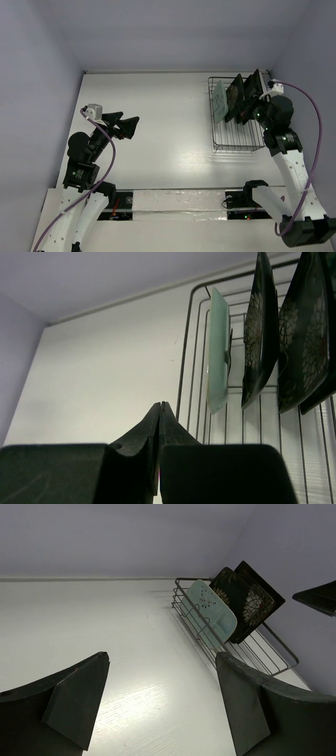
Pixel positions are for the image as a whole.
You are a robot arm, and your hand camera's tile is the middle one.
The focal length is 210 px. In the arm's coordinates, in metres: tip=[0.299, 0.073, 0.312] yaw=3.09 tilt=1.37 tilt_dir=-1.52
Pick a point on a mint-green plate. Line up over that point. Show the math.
Mint-green plate: pixel (218, 351)
Where the gripper would land: (237, 453)
Gap right in the picture ≈ 0.020 m (measured parallel to the ground, though from here the point appears left of the landing spot)
Gap up in the picture ≈ 0.117 m
Picture right, in the arm's axes = (cos(yaw), sin(yaw)) = (cos(3.09), sin(3.09)) = (-0.999, 0.052)
Picture up, in the arm's axes = (-sin(yaw), cos(yaw)) = (-0.052, -0.999)
Move = gap right × picture right + gap up × picture up = 0.020 × (-0.999, 0.052) + 0.117 × (-0.052, -0.999) = (-0.026, -0.116) m
Goal = tip + move = (0.299, 0.073) + (-0.026, -0.116) = (0.273, -0.043) m
Length of the move = √((-0.026)² + (-0.116)²) = 0.119 m
Lined up before the move (within 0.02 m)? 0.119 ≥ 0.02, so no
